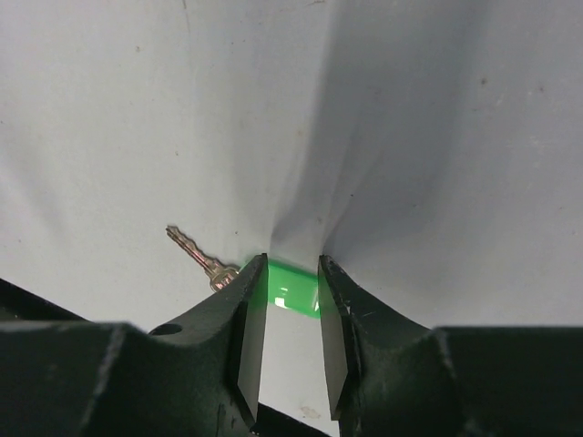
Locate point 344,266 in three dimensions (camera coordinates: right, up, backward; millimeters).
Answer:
(21, -20, -155)

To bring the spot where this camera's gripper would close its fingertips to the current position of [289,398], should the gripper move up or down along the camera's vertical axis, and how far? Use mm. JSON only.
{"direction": "down", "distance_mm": 98}

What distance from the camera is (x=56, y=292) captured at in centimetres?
26.1

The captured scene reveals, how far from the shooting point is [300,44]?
0.379ft

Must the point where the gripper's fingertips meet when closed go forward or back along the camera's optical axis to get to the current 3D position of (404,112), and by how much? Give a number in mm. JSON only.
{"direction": "back", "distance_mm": 34}

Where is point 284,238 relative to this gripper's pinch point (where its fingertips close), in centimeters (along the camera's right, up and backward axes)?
(-0.4, 0.9, -0.9)

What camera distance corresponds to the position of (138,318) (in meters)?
0.235

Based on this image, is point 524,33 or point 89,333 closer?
point 89,333

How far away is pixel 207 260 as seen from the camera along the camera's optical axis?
181 mm

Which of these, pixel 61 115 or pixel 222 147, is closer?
pixel 222 147

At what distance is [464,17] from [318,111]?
51 millimetres

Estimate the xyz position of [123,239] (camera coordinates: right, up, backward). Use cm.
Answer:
(-9.6, -1.1, -19.7)

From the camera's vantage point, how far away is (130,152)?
0.534 feet

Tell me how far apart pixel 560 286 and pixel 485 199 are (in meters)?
0.044

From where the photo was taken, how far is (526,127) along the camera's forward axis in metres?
0.105

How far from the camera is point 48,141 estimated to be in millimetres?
178

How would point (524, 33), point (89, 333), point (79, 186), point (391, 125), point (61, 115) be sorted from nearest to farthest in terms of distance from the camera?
point (89, 333), point (524, 33), point (391, 125), point (61, 115), point (79, 186)

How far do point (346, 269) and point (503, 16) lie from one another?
0.103m

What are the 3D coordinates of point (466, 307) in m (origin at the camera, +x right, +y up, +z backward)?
(0.070, -0.035, -0.145)

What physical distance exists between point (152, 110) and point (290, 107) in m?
0.061

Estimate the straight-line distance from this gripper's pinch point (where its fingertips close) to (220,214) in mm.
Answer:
41

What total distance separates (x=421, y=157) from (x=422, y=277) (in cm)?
5.1

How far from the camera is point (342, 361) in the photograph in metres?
0.067

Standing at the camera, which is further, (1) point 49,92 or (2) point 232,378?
(1) point 49,92

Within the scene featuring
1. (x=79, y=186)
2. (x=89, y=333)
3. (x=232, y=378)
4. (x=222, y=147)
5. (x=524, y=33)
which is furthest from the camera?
(x=79, y=186)

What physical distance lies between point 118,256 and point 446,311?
17.7 centimetres

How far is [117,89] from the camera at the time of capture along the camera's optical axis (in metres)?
0.148
